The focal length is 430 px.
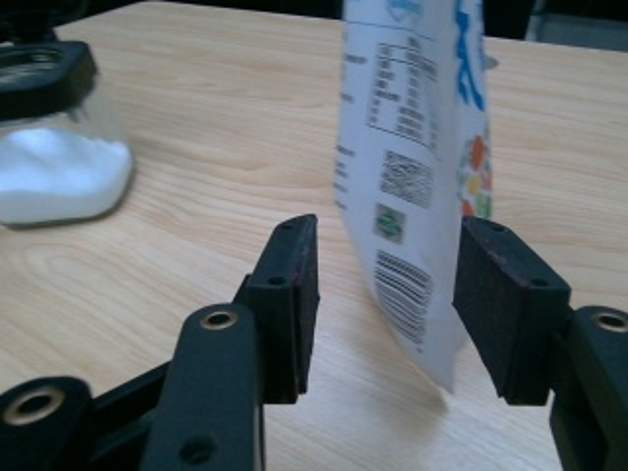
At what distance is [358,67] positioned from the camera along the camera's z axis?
0.144m

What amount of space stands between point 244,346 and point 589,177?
0.878 feet

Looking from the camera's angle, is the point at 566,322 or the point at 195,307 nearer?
the point at 566,322

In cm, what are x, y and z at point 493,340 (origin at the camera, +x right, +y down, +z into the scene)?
(3.5, 2.0, 8.0)

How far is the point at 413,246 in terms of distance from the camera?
13.9cm

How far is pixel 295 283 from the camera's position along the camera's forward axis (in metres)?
0.075

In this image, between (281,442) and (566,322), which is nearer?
(566,322)

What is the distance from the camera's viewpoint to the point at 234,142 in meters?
0.324

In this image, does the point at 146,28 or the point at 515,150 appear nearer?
the point at 515,150

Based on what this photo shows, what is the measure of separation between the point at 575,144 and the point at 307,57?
0.284 metres

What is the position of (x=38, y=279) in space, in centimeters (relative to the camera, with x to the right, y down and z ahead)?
(-14.0, 2.3, 23.0)

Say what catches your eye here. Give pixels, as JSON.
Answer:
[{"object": "standing white pouch", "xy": [422, 148]}]

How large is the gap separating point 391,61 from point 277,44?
0.403 m

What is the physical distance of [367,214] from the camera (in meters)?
0.152

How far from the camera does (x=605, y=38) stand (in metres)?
1.276

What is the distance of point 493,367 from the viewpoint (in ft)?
0.262

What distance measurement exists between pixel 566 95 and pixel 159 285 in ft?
1.133

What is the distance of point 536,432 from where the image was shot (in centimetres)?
14.4
